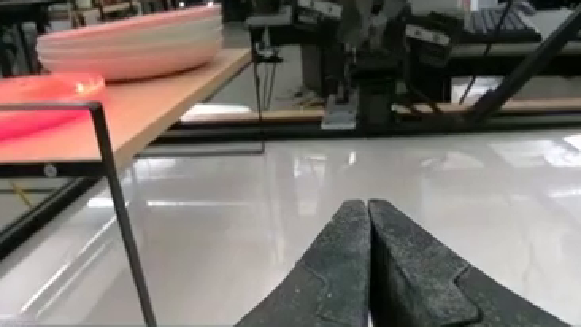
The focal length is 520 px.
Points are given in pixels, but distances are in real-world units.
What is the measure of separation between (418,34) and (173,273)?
0.356 meters

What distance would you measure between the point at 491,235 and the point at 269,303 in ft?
1.419

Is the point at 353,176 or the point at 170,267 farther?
the point at 353,176

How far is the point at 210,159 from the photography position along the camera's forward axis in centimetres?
71.6

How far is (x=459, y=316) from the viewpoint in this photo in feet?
0.198

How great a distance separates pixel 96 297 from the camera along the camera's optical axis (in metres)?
0.431

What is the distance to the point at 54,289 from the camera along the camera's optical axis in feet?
1.469

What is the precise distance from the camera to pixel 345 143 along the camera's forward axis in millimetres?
722

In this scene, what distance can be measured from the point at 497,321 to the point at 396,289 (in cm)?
2.1

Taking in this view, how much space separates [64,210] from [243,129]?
0.931ft

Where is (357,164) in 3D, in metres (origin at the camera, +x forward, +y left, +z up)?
(0.646, -0.086, -0.001)

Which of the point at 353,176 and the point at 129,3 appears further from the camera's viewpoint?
the point at 129,3

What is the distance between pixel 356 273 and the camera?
74 mm

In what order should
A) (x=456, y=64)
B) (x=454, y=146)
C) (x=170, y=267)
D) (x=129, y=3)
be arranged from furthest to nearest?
(x=129, y=3)
(x=456, y=64)
(x=454, y=146)
(x=170, y=267)

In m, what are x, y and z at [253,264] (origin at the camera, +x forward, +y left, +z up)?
(0.455, 0.032, -0.088)

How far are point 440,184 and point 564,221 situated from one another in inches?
5.41

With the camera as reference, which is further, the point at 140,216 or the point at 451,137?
the point at 451,137

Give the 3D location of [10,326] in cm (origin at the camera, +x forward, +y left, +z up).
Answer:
(40.7, 21.2, -12.3)

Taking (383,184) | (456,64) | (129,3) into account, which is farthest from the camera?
(129,3)

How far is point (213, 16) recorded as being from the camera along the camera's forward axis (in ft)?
1.760

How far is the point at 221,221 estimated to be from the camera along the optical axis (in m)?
0.537

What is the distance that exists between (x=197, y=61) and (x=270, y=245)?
0.202 meters

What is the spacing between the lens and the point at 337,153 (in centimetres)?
69.0
